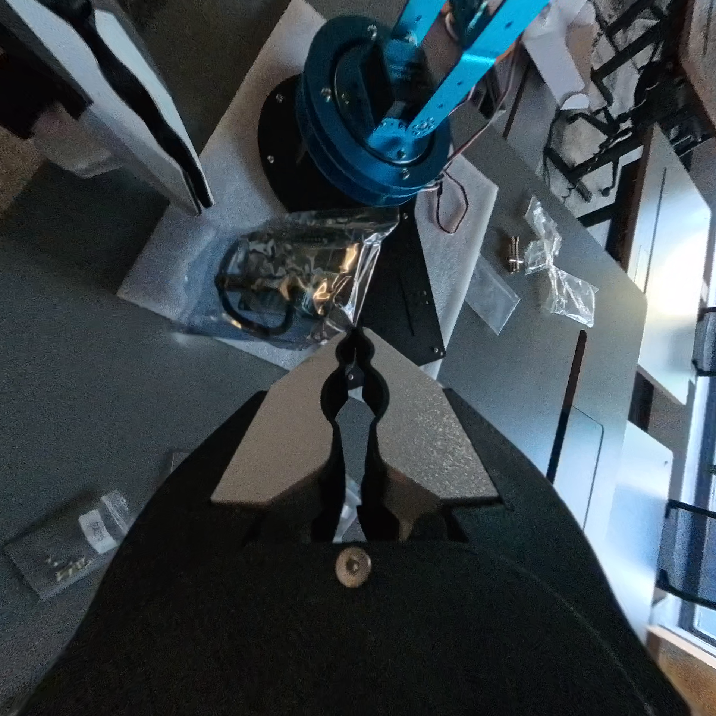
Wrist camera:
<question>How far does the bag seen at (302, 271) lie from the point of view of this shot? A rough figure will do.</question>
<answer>It's about 0.15 metres away.</answer>
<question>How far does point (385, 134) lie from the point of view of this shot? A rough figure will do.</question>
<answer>It's about 0.21 metres away.</answer>
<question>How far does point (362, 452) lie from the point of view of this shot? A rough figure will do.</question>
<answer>It's about 0.29 metres away.</answer>
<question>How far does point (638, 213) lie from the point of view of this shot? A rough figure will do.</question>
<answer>It's about 1.37 metres away.</answer>
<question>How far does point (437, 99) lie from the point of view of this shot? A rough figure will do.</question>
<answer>It's about 0.19 metres away.</answer>
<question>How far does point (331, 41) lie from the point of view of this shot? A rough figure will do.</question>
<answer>It's about 0.20 metres away.</answer>
